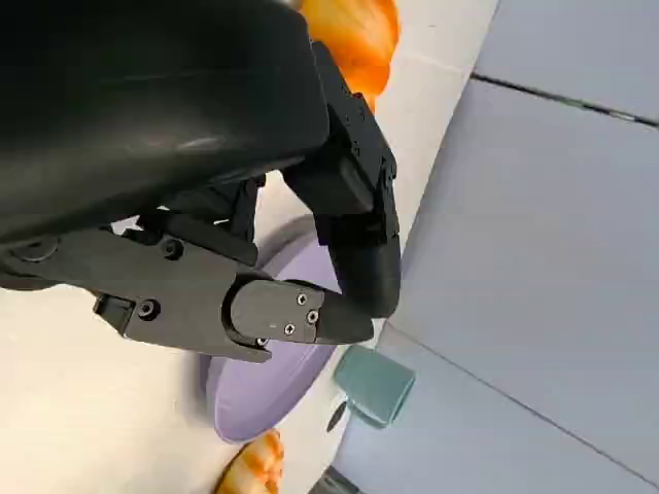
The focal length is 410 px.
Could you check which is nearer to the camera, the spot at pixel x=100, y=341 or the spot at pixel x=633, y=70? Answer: the spot at pixel x=100, y=341
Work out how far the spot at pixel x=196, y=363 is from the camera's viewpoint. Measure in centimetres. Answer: 29 cm
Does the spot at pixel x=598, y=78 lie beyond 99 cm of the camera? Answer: no
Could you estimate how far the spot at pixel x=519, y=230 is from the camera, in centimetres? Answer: 52 cm
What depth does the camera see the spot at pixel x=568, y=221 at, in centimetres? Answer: 48 cm
